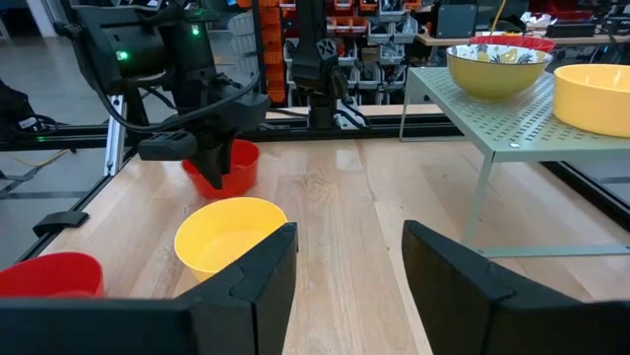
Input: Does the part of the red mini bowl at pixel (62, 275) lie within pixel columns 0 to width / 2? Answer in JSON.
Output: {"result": "yes"}
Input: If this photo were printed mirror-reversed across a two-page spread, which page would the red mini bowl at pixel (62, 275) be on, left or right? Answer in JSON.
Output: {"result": "right"}
